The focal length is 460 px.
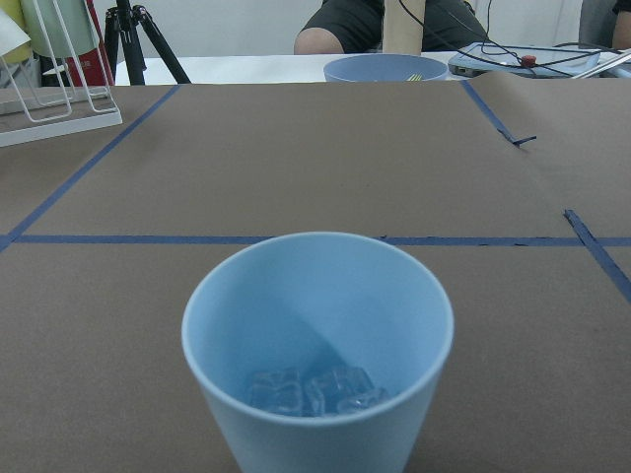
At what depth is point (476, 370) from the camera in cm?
21.9

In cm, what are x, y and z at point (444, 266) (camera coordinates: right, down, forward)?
(8.0, 1.7, 28.7)

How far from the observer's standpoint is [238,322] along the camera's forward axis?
0.158m

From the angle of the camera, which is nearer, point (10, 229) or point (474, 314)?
point (474, 314)

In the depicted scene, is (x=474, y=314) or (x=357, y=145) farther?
(x=357, y=145)

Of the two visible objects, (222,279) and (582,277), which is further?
(582,277)

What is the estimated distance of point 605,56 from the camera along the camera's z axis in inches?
40.42

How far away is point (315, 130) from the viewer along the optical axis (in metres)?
0.494

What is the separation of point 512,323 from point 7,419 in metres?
0.249

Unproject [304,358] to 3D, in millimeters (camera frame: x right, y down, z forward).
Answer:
(-5, 48, 183)

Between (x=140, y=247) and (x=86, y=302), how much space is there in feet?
0.187

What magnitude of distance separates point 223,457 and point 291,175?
0.850 feet

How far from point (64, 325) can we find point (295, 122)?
1.110 ft

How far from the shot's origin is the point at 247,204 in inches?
14.22

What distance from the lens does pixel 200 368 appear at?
0.123m

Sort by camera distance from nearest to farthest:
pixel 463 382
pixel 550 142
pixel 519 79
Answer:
pixel 463 382 → pixel 550 142 → pixel 519 79

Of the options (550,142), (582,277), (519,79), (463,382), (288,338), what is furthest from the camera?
(519,79)

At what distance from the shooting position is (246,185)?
0.389 metres

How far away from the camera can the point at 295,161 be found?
0.429 meters

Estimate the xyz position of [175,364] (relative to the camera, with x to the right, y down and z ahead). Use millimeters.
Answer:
(-70, 62, 229)

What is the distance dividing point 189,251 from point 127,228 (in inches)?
2.45

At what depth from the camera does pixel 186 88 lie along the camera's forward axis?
2.124 ft

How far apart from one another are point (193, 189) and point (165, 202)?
0.028 metres
